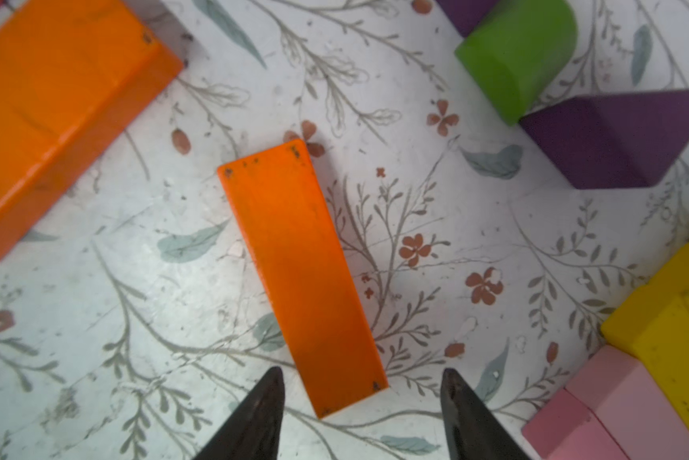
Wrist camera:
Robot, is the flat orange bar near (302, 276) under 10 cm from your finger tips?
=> yep
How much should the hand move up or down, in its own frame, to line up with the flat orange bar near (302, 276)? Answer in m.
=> up 0.035 m
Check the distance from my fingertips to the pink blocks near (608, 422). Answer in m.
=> 0.112 m
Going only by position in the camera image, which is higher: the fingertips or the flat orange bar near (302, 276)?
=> the flat orange bar near (302, 276)
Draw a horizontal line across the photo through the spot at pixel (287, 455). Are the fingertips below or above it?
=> above
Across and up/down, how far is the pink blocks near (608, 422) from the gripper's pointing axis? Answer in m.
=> right 0.107 m; down 0.033 m
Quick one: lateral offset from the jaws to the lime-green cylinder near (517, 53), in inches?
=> right 2.0 in
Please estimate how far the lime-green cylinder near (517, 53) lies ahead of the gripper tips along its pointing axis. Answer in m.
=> 0.043 m
